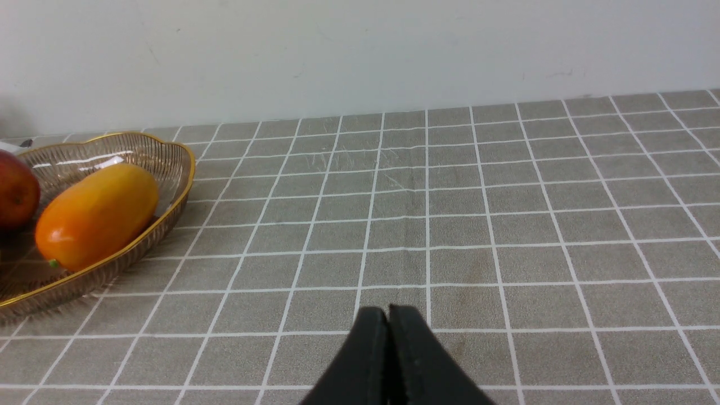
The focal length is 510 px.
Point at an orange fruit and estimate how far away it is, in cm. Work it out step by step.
Location: (95, 214)
Endpoints: (44, 257), (152, 174)
Apparent size = sqrt((152 - 44)**2 + (257 - 174)**2) = 136 px
Physical size ~ 10.7 cm
Distance from the camera = focal length * physical size / apparent size = 510 * 10.7 / 136 = 40.1 cm
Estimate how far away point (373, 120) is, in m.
0.572
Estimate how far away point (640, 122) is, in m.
0.494
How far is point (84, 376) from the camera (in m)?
0.315
